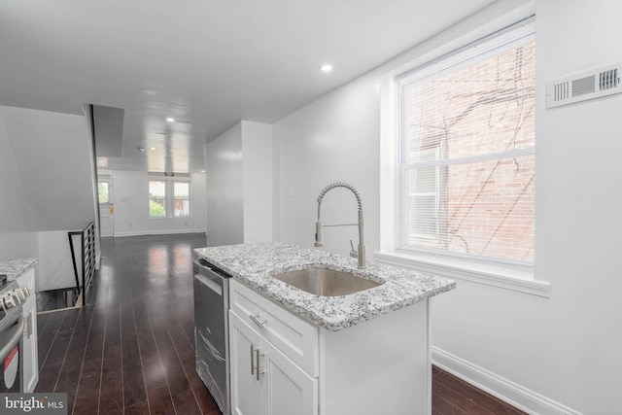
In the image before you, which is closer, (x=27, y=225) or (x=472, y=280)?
(x=472, y=280)

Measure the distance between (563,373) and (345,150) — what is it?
2.31 metres

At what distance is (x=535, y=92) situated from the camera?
166cm

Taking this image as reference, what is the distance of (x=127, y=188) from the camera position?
1007 centimetres

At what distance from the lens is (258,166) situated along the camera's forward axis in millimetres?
4316

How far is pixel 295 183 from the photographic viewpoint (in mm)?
3818

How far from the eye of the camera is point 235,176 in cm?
444

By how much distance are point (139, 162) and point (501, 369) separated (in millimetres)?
8684

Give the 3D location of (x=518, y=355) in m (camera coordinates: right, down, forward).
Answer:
(1.25, 0.89, 1.74)

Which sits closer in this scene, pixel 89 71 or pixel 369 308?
pixel 369 308

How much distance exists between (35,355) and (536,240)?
3.27 meters

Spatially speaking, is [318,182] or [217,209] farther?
[217,209]

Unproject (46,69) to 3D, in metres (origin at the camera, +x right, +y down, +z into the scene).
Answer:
(-2.28, -1.19, 2.48)

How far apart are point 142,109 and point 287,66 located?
6.96ft

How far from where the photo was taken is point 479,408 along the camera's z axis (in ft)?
5.74

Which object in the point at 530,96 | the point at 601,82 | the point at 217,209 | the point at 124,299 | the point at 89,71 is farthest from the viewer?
the point at 217,209

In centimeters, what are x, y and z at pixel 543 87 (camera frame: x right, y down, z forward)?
(131, -67, 162)

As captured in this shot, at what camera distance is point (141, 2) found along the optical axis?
1.71 m

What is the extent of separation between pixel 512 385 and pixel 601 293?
77 centimetres

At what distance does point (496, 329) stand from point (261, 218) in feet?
10.5

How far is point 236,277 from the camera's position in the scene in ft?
4.86

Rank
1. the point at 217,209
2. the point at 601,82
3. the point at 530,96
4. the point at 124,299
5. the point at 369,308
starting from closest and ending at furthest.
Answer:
1. the point at 369,308
2. the point at 601,82
3. the point at 530,96
4. the point at 124,299
5. the point at 217,209

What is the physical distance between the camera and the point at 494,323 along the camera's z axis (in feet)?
6.11
